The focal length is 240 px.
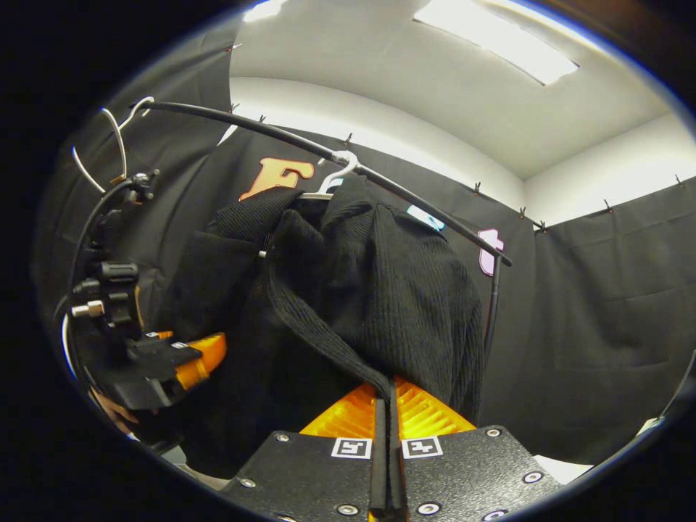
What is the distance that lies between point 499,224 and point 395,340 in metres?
1.348

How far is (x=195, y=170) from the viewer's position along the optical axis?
0.858 meters

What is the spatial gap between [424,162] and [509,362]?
1.946 m

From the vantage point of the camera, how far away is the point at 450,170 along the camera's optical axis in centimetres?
193.8

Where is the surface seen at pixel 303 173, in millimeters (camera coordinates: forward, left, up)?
(1093, 237, 498)

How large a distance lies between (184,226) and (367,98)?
2.355 m

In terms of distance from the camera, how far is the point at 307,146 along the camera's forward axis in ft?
1.068

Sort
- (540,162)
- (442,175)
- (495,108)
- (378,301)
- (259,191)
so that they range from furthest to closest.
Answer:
(540,162), (495,108), (442,175), (259,191), (378,301)

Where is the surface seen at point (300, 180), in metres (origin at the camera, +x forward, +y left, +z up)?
(1.086, 0.247, 0.454)

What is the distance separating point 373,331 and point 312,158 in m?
1.219

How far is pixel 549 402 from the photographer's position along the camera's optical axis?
563 mm

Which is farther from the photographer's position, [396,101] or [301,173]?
[396,101]

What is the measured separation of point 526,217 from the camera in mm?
1177

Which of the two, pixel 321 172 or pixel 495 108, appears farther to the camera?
pixel 495 108

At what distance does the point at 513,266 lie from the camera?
3.417 ft

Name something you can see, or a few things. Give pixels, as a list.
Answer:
- ceiling light (494, 35)
- hanger hook (351, 159)

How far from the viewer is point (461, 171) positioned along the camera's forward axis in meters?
1.972

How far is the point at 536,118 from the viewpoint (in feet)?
4.283
